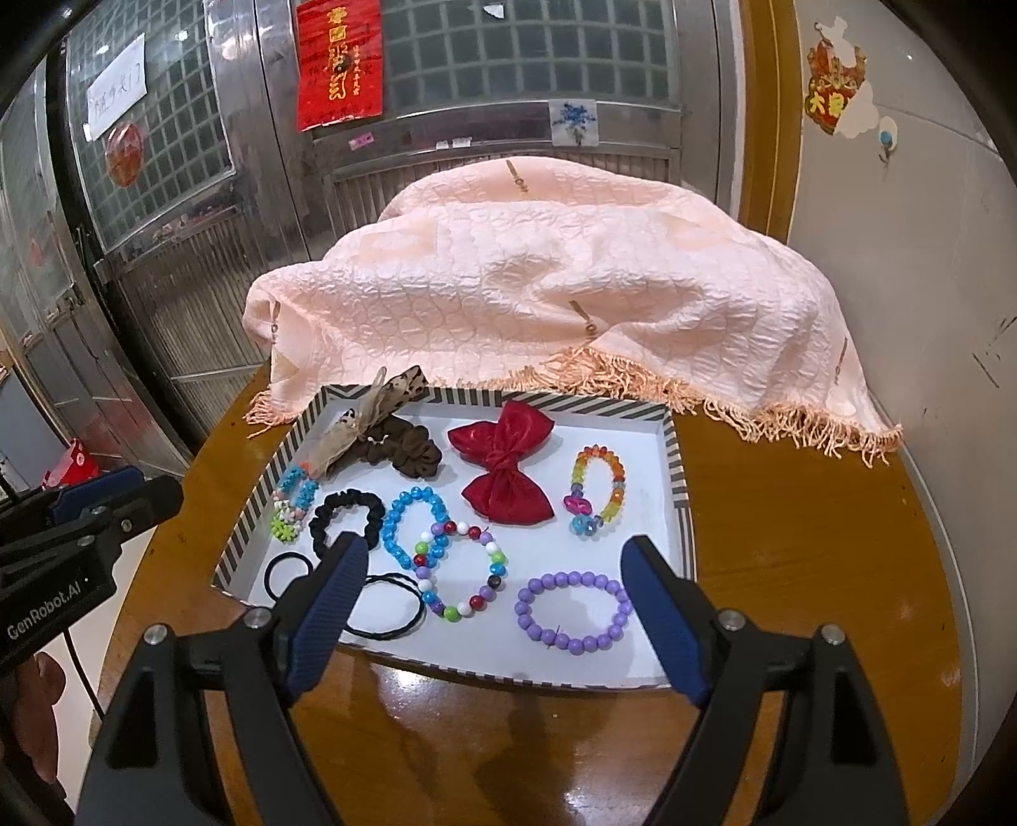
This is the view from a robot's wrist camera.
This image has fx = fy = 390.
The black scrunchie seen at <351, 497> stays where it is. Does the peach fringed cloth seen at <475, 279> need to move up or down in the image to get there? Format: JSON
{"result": "down"}
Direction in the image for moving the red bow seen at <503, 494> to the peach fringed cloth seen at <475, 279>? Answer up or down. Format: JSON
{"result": "up"}
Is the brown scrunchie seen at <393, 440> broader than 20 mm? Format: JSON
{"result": true}
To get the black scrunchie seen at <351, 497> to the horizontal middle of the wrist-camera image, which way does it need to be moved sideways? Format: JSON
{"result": "right"}
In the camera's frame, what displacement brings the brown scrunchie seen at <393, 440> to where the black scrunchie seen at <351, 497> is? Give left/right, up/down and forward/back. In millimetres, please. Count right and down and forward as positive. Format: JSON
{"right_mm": -33, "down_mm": 46, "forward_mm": -16}
